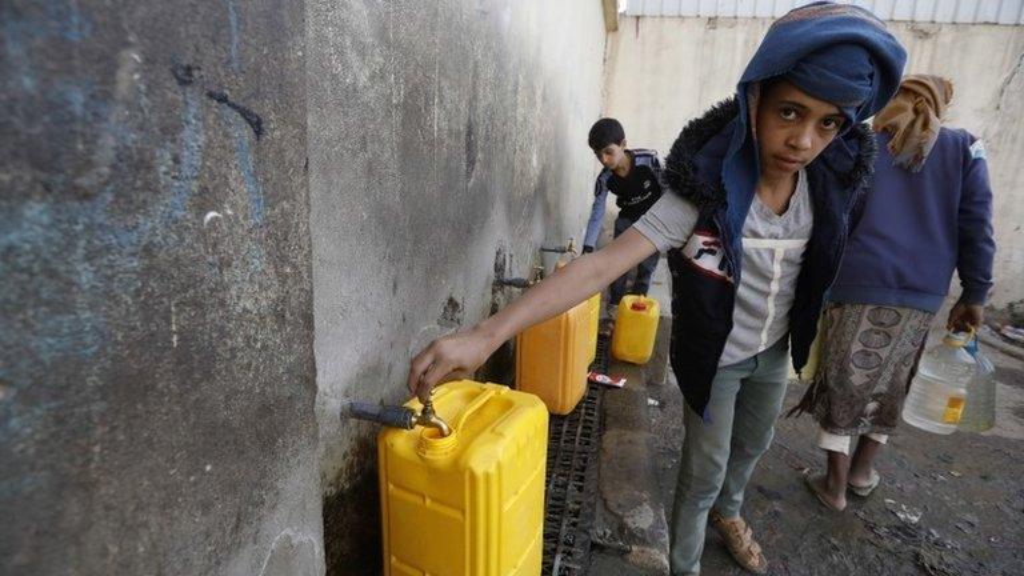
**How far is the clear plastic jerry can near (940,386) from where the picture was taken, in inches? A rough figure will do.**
~77 in

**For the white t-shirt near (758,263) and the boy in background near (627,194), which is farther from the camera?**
The boy in background

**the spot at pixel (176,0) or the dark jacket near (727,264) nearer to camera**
The spot at pixel (176,0)

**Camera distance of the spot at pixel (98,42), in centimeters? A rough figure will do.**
~52 cm

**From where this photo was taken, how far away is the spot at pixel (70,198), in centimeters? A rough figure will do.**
~52 cm

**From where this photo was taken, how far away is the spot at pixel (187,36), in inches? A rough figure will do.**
~23 in

